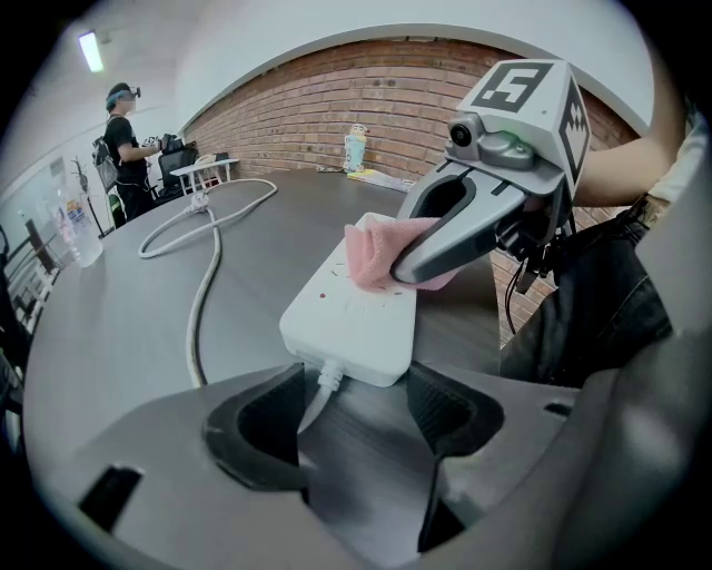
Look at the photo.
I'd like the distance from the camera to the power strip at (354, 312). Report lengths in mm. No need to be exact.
112
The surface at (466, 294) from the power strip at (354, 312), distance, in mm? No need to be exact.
155
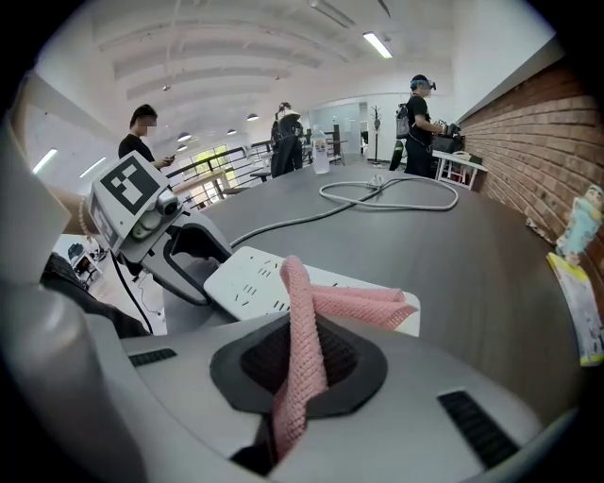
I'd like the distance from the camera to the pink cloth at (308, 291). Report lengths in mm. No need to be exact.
98
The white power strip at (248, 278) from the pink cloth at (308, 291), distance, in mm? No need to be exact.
87
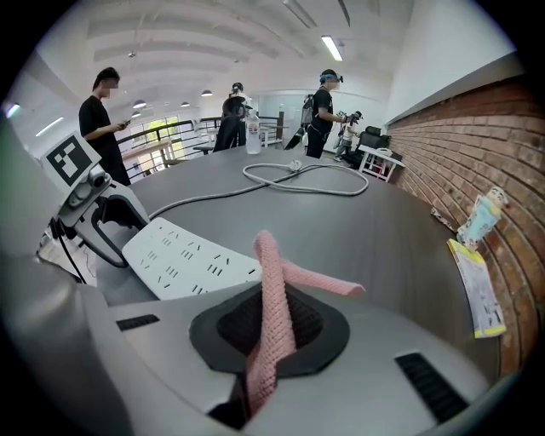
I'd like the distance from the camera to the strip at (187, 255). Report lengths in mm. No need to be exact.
127
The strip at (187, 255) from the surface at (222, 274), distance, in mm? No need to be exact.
51
